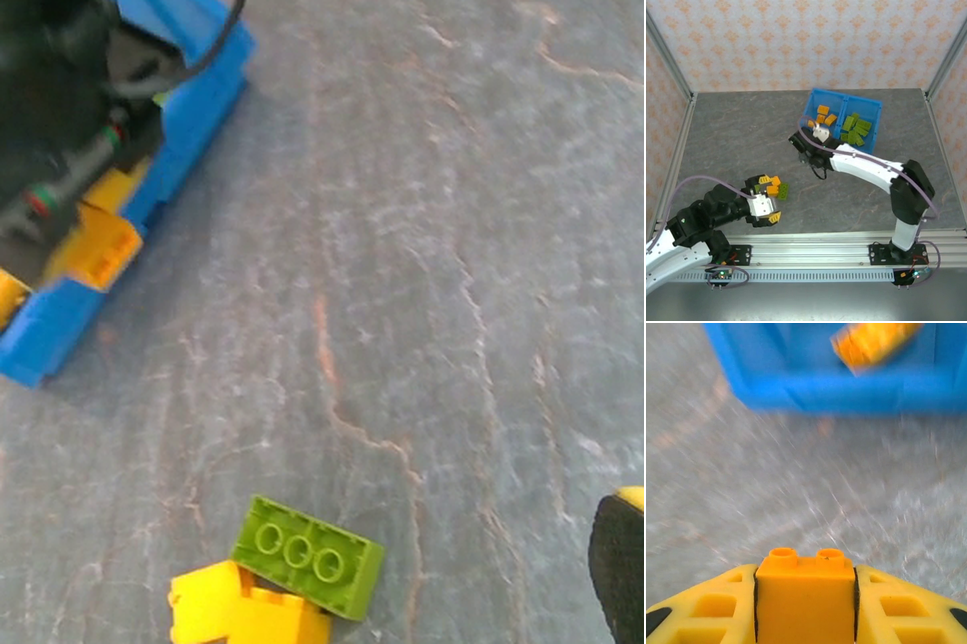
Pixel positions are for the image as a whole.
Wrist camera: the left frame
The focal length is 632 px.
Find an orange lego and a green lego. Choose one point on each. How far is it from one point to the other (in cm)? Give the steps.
Orange lego: at (249, 625), depth ~ 26.3 cm
Green lego: at (308, 554), depth ~ 27.7 cm
Difference in the image plane ~ 3.5 cm
Depth difference = 27.7 - 26.3 = 1.4 cm
Total distance = sqrt(difference in the image plane**2 + depth difference**2) = sqrt(3.5**2 + 1.4**2) = 3.8 cm
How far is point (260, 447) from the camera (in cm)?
33.9
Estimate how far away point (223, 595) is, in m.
0.290
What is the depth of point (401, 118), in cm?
41.0
